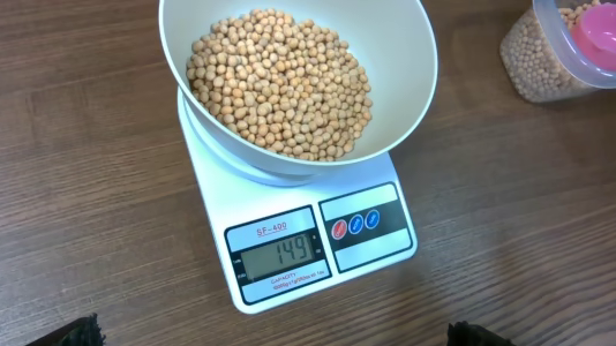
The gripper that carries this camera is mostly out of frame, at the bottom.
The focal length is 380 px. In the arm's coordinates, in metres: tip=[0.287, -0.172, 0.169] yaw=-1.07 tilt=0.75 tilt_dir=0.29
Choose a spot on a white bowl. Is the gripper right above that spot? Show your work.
White bowl: at (384, 28)
Spot straight below the gripper: (232, 323)
Gap right in the image: about 0.093 m
Gap up in the image: about 0.202 m
Image right, in the arm's axes = (cos(yaw), sin(yaw)) = (cos(-1.07), sin(-1.07)) = (0.480, -0.877)
Image up, in the arm's axes = (-sin(yaw), cos(yaw)) = (0.877, 0.480)
Move = gap right * image right + gap up * image up = 0.093 * (0.480, -0.877) + 0.202 * (0.877, 0.480) = (0.222, 0.015) m
Goal = tip + move = (0.287, -0.172) + (0.222, 0.015) = (0.509, -0.157) m
Length of the move = sqrt(0.222^2 + 0.015^2) = 0.223 m
Lined up (within 0.02 m)? 0.223 >= 0.02, so no
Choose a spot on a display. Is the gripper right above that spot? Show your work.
Display: at (269, 258)
Spot straight below the gripper: (232, 323)
Gap right in the image: about 0.023 m
Gap up in the image: about 0.044 m
Image right, in the arm's axes = (cos(yaw), sin(yaw)) = (cos(-1.07), sin(-1.07)) = (0.480, -0.877)
Image up, in the arm's axes = (-sin(yaw), cos(yaw)) = (0.877, 0.480)
Move = gap right * image right + gap up * image up = 0.023 * (0.480, -0.877) + 0.044 * (0.877, 0.480) = (0.050, 0.001) m
Goal = tip + move = (0.287, -0.172) + (0.050, 0.001) = (0.337, -0.171) m
Length of the move = sqrt(0.050^2 + 0.001^2) = 0.050 m
Lined up (within 0.02 m)? 0.050 >= 0.02, so no
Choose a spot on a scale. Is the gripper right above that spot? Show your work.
Scale: at (310, 231)
Spot straight below the gripper: (232, 323)
Gap right in the image: about 0.053 m
Gap up in the image: about 0.066 m
Image right, in the arm's axes = (cos(yaw), sin(yaw)) = (cos(-1.07), sin(-1.07)) = (0.480, -0.877)
Image up, in the arm's axes = (-sin(yaw), cos(yaw)) = (0.877, 0.480)
Move = gap right * image right + gap up * image up = 0.053 * (0.480, -0.877) + 0.066 * (0.877, 0.480) = (0.083, -0.015) m
Goal = tip + move = (0.287, -0.172) + (0.083, -0.015) = (0.370, -0.187) m
Length of the move = sqrt(0.083^2 + (-0.015)^2) = 0.084 m
Lined up (within 0.02 m)? 0.084 >= 0.02, so no
